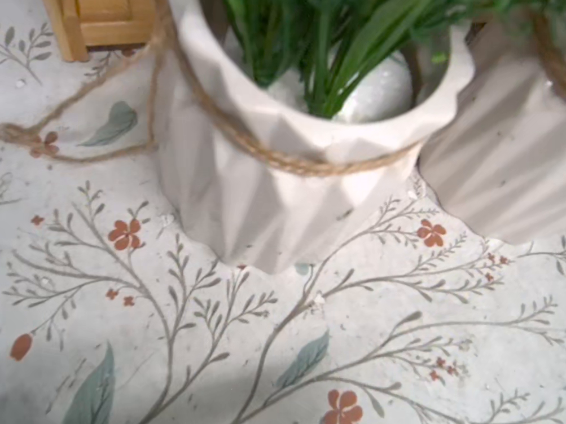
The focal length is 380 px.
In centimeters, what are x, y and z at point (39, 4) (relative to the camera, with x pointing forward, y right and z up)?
(17.8, -11.3, 8.9)

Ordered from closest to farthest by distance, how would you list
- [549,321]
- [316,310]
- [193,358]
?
1. [193,358]
2. [316,310]
3. [549,321]

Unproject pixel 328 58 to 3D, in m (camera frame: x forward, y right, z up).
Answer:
(0.089, 0.010, 0.032)

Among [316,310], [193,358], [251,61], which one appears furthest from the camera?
[316,310]

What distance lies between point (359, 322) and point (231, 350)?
54 mm

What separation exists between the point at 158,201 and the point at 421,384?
0.417 feet

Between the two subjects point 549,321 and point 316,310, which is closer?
point 316,310

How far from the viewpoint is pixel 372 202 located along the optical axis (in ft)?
0.37

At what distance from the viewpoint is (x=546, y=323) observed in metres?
0.18

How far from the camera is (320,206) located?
10.6cm

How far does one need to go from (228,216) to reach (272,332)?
0.05 m

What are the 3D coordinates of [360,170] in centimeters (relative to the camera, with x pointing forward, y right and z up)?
(9.9, 1.9, 0.9)

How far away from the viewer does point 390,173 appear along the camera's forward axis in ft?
0.35

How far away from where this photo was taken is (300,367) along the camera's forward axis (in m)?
0.14

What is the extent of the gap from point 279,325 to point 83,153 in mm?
103

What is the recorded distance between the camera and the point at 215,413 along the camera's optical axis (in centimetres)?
12.6

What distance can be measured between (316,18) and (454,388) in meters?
0.14

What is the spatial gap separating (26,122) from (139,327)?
3.68 inches

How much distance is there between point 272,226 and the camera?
0.373ft

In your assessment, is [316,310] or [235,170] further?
[316,310]

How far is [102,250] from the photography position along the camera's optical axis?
0.457 feet

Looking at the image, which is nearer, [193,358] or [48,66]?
[193,358]

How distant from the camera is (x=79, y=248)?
5.40 inches
